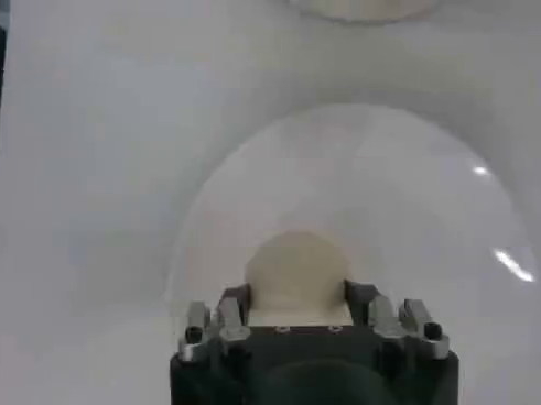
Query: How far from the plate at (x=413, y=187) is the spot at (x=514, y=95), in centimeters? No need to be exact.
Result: 14 centimeters.
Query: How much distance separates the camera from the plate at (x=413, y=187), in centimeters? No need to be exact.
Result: 31 centimeters.
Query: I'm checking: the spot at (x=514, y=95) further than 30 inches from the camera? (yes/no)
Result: No.
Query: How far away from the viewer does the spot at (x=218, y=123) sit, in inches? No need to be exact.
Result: 12 inches.
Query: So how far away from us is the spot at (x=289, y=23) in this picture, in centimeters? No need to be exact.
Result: 32 centimeters.
